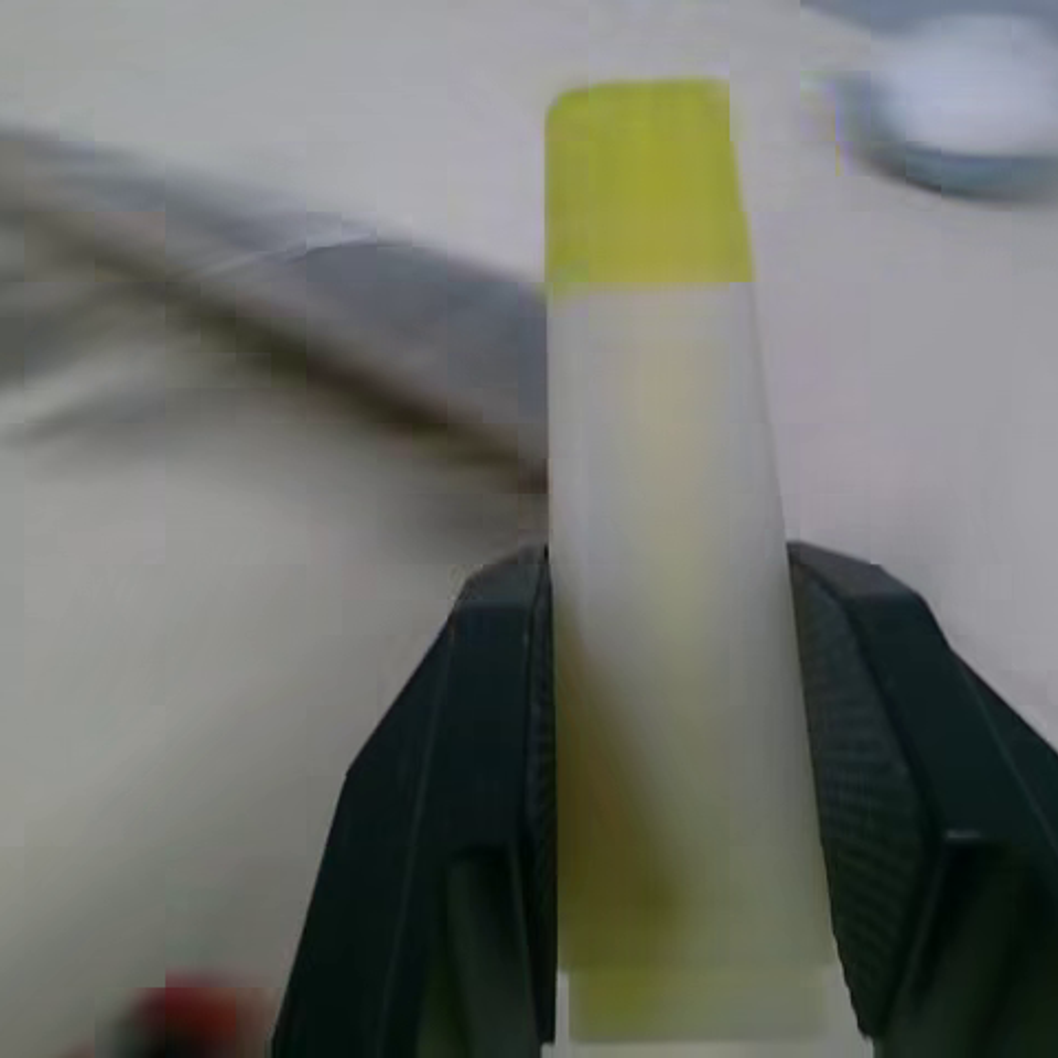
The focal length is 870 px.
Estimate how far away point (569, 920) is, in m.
0.077
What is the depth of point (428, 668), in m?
0.071
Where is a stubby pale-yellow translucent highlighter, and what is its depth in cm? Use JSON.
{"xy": [693, 898], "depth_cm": 7.7}
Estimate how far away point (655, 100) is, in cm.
11.1
